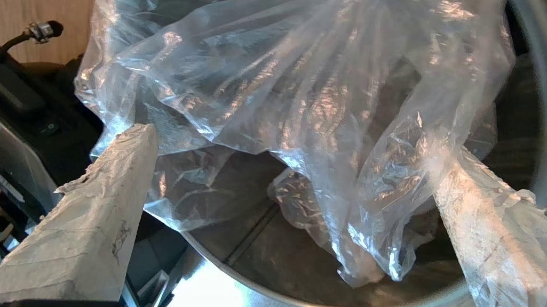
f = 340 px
- camera distance point <203, 265> minus point <49, 171>: 369 millimeters
- distance camera to point <1, 184>: 506 millimeters
- point <11, 227> camera depth: 601 millimeters
- point <42, 140> z distance from camera: 401 millimeters
- point <49, 171> to point <42, 140> straight line: 41 millimeters
